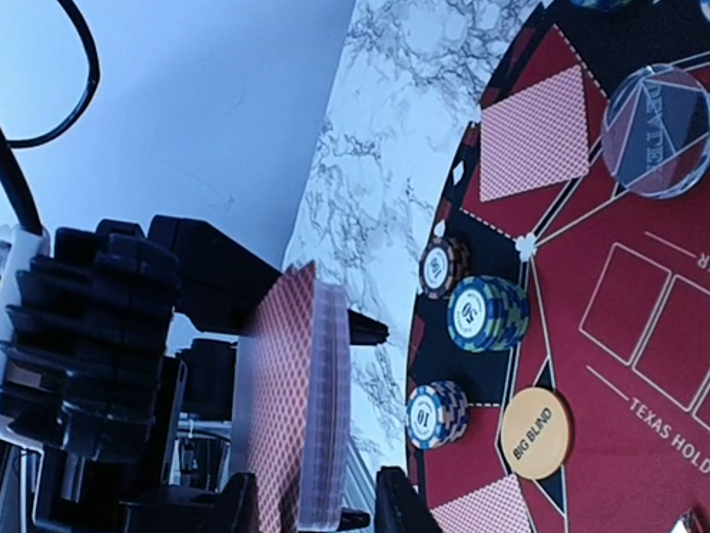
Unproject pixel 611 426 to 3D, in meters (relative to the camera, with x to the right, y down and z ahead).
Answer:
(0.118, 0.073, 0.198)

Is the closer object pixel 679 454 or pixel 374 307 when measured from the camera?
pixel 679 454

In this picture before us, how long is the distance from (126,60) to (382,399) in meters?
0.493

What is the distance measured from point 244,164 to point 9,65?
1.146 feet

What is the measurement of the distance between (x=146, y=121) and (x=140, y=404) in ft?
1.989

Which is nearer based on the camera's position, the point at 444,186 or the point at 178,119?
the point at 444,186

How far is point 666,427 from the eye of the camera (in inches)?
6.80

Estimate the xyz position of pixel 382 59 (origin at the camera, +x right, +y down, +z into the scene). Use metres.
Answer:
(0.031, -0.207, 0.467)

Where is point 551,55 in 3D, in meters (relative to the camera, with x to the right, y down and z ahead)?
(0.118, -0.121, 0.257)

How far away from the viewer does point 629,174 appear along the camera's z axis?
7.88 inches

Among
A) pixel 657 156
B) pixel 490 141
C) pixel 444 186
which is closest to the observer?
pixel 657 156

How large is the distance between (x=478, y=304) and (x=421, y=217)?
0.132m

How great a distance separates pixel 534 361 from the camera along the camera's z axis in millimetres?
249

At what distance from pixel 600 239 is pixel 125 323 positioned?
219 mm

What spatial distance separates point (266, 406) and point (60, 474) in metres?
0.066

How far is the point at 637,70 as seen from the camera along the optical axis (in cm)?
19.4

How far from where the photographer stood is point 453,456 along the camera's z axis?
0.975 ft

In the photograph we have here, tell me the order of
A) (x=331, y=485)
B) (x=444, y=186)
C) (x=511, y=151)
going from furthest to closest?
1. (x=444, y=186)
2. (x=511, y=151)
3. (x=331, y=485)

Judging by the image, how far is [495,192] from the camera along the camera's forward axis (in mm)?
296

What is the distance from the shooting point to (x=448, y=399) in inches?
11.29

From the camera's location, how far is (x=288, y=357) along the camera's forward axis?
121 mm

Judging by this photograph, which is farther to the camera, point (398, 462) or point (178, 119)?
point (178, 119)

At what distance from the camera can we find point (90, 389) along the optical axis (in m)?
0.057
